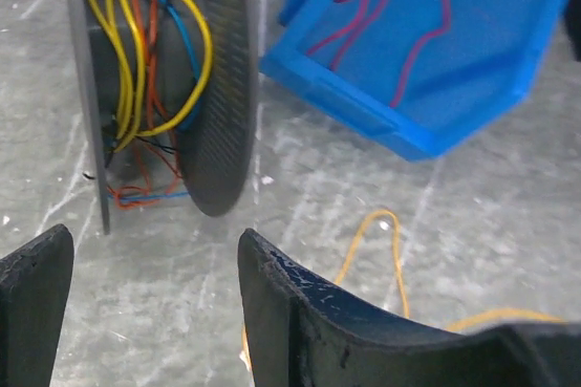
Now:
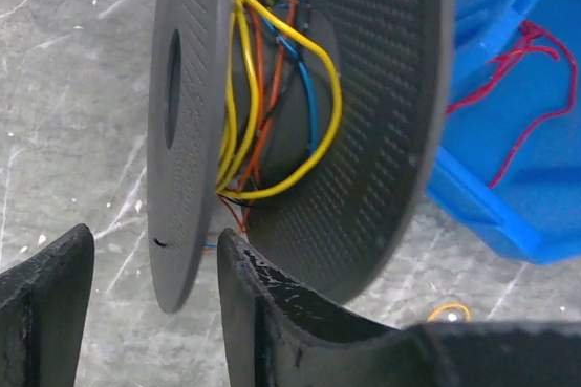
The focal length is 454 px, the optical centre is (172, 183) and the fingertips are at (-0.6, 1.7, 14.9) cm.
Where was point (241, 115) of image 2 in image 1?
[131, 59]
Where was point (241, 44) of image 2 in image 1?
[120, 3]
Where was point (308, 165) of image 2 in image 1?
[198, 91]
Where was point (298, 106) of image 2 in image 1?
[175, 42]
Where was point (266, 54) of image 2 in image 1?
[142, 6]
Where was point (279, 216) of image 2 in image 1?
[194, 147]
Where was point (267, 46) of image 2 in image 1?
[143, 0]
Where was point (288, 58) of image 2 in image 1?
[159, 5]
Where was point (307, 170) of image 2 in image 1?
[198, 95]
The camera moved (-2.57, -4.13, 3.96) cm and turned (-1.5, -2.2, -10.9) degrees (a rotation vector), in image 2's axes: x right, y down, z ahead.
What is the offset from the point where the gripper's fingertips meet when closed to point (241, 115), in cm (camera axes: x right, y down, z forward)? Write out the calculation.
In image 1: (131, 59)
Lens distortion: small
With the camera's turn undone = (131, 59) rotated by (1.5, 2.2, 10.9) degrees = (174, 43)
Shift in y = 43 - 115 = -72 px
Pixels from centre = 43 - 183 = -140 px
Depth = (focal length · move down - pixels from centre · move ahead) / shift = (454 · (-4.13) - (-140) · 3.96) / (-72) = (-1875.02 - (-554.4)) / (-72) = -1320.62 / (-72) = 18.3 cm
Right of the camera = (x - centre x) · depth / focal length = (241 - 172) · 18.3 / 454 = 2.8 cm
Down from the camera = (y - centre y) · depth / focal length = (115 - 183) · 18.3 / 454 = -2.7 cm
From the fingertips = (right, down, depth) - fingertips = (2.8, -2.7, 18.3) - (-0.6, 1.7, 14.9) = (3.4, -4.4, 3.4) cm
If I closed now, would that point be between the fingertips? no
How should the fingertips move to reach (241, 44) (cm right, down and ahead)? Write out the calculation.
In image 1: (120, 3)
Lens distortion: small
With the camera's turn undone = (120, 3) rotated by (1.5, 2.2, 10.9) degrees = (173, -15)
Shift in x = 173 - 241 = -68 px
Pixels from centre = 173 - 172 = 1 px
Depth = (focal length · move right - pixels from centre · move ahead) / shift = (454 · (-2.57) - 1 · 3.96) / (-68) = (-1166.78 - 3.96) / (-68) = -1170.74 / (-68) = 17.2 cm
Right of the camera = (x - centre x) · depth / focal length = (241 - 172) · 17.2 / 454 = 2.6 cm
Down from the camera = (y - centre y) · depth / focal length = (44 - 183) · 17.2 / 454 = -5.3 cm
From the fingertips = (right, down, depth) - fingertips = (2.6, -5.3, 17.2) - (-0.6, 1.7, 14.9) = (3.2, -7.0, 2.3) cm
If I closed now, would that point be between the fingertips? no
